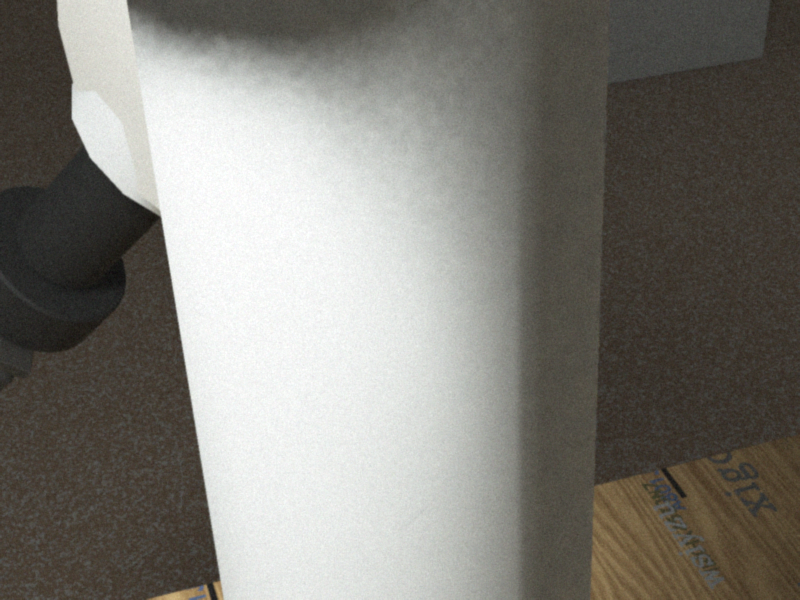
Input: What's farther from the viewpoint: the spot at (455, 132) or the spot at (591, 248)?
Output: The spot at (591, 248)
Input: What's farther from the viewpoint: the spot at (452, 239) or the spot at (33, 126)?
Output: The spot at (33, 126)
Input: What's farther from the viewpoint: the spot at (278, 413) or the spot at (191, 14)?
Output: The spot at (278, 413)
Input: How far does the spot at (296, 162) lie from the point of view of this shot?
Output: 207 mm
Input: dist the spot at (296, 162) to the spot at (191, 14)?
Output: 27 mm
